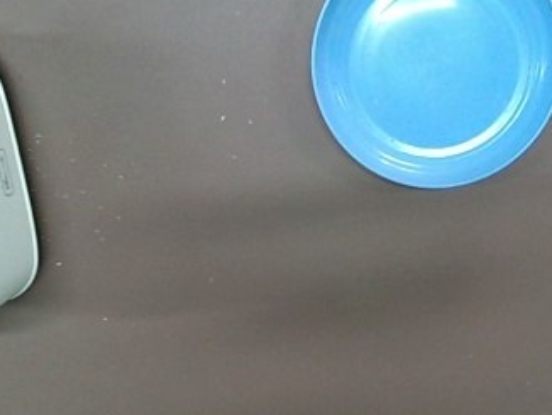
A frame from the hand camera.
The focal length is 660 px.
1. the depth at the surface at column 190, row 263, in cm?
About 59.0 centimeters from the camera.
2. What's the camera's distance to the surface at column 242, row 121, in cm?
55.6 centimeters from the camera.
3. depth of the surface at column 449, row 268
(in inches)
22.3 inches.
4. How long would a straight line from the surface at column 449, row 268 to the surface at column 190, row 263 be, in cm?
It comes to 22.9 centimeters.
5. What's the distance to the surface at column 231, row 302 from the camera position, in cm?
Somewhere near 59.5 centimeters.
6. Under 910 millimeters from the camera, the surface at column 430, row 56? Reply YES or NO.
YES
